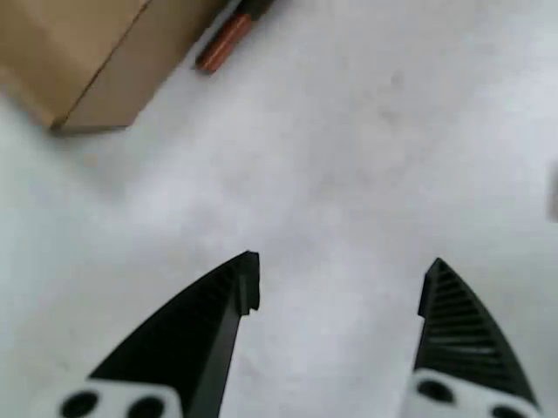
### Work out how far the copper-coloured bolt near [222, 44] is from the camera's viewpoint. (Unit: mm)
Approximately 162mm.

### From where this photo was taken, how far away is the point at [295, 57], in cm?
Roughly 16.8cm from the viewpoint.

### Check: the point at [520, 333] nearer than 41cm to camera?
yep

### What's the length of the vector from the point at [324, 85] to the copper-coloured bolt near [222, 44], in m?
Looks like 0.046m.

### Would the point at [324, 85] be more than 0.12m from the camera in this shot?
yep

